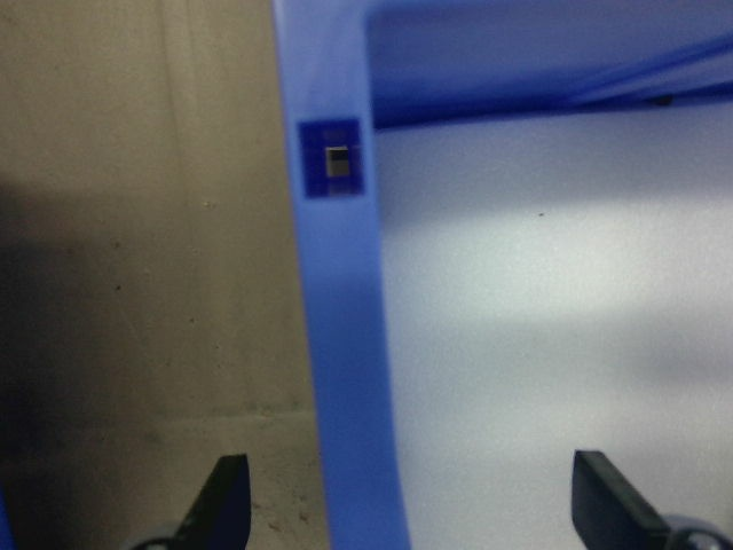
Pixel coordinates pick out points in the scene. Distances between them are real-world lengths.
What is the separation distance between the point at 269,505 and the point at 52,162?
160 mm

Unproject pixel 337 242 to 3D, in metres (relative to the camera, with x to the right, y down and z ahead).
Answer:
(-0.005, -0.005, 0.079)

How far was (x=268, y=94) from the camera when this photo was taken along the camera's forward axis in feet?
0.63

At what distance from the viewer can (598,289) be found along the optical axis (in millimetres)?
202

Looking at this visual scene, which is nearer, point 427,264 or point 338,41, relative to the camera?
point 338,41

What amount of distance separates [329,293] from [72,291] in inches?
6.38

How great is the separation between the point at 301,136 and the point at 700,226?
180 millimetres

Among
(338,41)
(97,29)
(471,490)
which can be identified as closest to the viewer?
(338,41)

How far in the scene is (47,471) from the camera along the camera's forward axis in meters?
0.22

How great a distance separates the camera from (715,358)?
8.25 inches

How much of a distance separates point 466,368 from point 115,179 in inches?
5.91

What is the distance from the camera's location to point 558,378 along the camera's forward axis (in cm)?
20.9

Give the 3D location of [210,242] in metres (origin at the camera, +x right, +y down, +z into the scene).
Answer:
(-0.061, -0.012, 0.201)

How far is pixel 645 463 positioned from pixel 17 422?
0.26 metres

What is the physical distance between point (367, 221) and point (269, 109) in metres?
0.13

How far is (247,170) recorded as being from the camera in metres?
0.20

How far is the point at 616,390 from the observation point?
211 millimetres

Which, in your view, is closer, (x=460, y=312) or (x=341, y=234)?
(x=341, y=234)

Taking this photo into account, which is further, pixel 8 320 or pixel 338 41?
pixel 8 320

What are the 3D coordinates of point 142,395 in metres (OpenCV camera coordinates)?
(-0.091, 0.048, 0.211)

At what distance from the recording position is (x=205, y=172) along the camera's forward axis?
19.5cm

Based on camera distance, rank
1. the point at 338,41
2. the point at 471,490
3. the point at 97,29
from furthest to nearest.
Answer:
1. the point at 471,490
2. the point at 97,29
3. the point at 338,41

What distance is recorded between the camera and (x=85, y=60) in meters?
0.19
